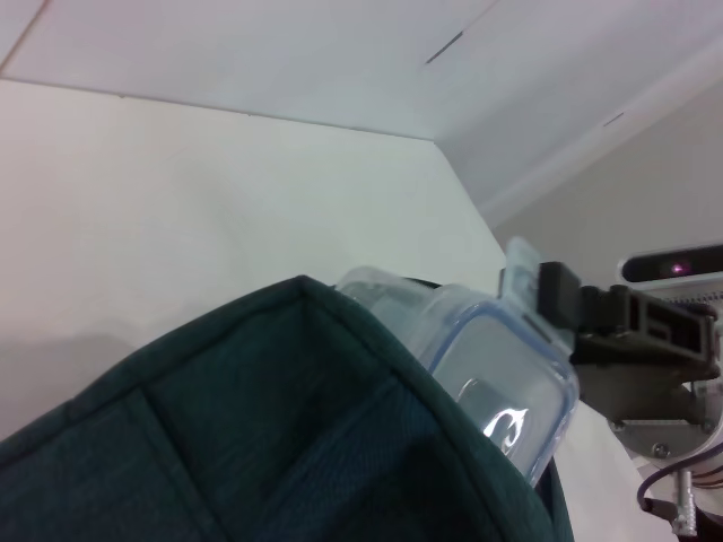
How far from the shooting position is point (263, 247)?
49.7cm

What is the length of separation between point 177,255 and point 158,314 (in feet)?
0.163

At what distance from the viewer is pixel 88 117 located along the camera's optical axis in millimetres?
432

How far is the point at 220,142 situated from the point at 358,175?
0.186 meters

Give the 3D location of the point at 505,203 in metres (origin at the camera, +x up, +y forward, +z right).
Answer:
(0.148, 1.448, 0.317)

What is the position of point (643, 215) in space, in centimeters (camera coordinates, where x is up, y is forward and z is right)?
(12.4, 146.3, 60.9)

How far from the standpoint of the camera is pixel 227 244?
1.533ft

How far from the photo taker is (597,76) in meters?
0.964

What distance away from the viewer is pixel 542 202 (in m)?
1.548

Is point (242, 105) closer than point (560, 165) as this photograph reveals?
Yes

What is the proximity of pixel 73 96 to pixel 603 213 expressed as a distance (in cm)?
128.0

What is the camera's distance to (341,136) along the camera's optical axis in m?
0.698

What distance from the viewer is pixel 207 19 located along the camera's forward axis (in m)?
0.435

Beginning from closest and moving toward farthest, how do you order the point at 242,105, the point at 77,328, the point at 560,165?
the point at 77,328
the point at 242,105
the point at 560,165

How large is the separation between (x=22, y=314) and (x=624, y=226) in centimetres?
137.5

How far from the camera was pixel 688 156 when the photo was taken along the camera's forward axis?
1.401m

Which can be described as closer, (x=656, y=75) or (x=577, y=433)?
(x=577, y=433)
